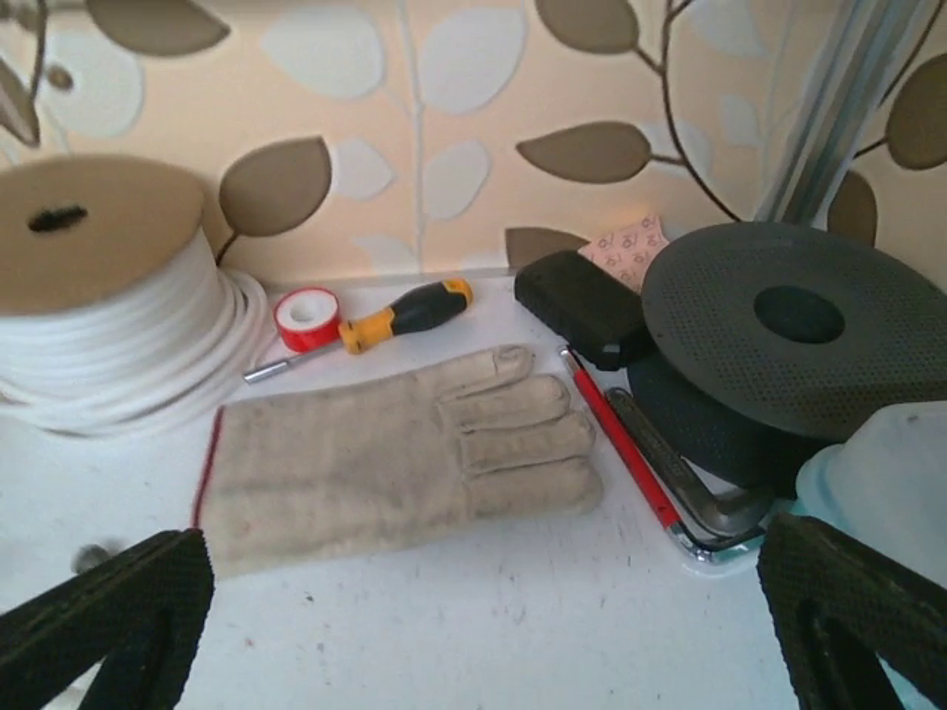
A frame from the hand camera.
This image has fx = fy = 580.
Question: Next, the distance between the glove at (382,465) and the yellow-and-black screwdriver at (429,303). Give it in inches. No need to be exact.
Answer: ~6 inches.

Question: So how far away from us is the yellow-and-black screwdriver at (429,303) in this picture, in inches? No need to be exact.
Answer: ~18 inches.

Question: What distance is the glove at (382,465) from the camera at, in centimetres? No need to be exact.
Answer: ~35 centimetres.

